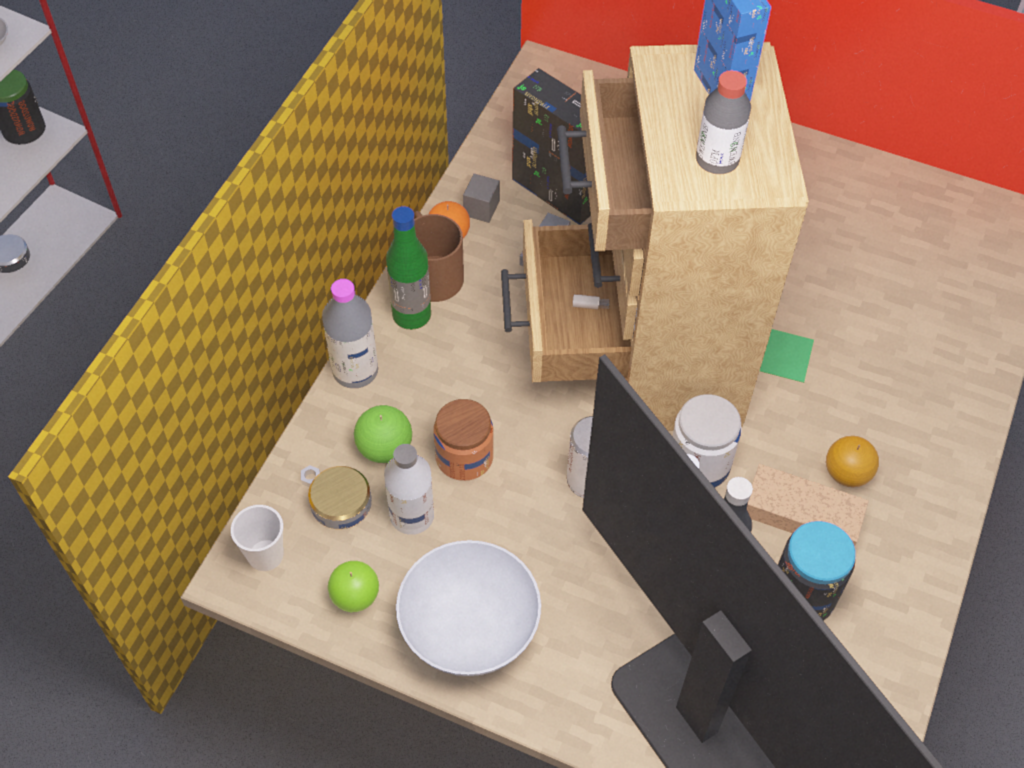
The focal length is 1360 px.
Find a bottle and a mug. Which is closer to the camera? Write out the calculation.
Bottle: at (409, 491), depth ≈ 176.2 cm
Mug: at (437, 245), depth ≈ 210.1 cm
Comparison: 176.2 < 210.1
Answer: bottle
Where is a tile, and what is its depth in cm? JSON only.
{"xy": [787, 355], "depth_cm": 202.8}
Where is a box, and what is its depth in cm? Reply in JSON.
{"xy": [802, 503], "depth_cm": 185.1}
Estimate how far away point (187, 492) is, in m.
2.142
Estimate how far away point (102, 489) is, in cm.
187.3
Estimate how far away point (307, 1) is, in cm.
336.2
